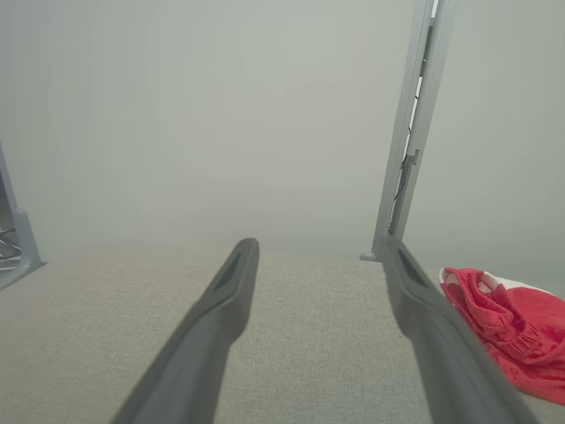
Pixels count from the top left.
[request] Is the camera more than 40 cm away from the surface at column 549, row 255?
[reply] yes
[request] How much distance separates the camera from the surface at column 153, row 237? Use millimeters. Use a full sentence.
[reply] Seen from the camera, the surface at column 153, row 237 lies at a depth of 804 mm.
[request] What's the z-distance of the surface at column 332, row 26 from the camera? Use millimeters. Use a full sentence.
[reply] The depth of the surface at column 332, row 26 is 577 mm.
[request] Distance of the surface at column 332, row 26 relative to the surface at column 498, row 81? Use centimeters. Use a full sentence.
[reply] The surface at column 332, row 26 lies at a distance from the surface at column 498, row 81 of about 34.1 cm.
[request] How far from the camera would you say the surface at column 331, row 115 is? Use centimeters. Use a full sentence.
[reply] From the viewpoint of this photo, the surface at column 331, row 115 is 62.9 cm away.
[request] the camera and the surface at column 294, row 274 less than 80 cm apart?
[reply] yes
